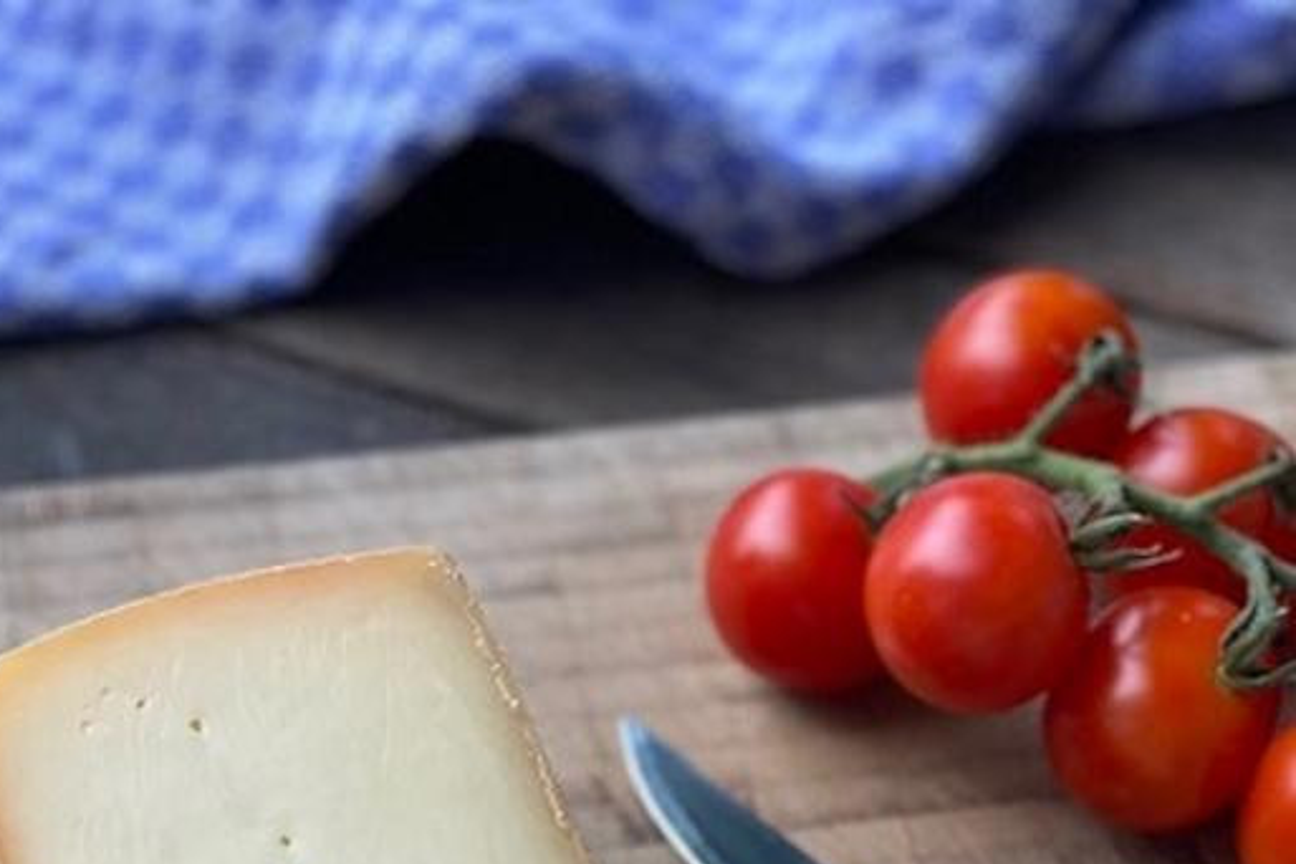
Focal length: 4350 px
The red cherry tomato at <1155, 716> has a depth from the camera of 50.6 centimetres.
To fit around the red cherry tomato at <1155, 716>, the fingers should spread 2.8 centimetres.
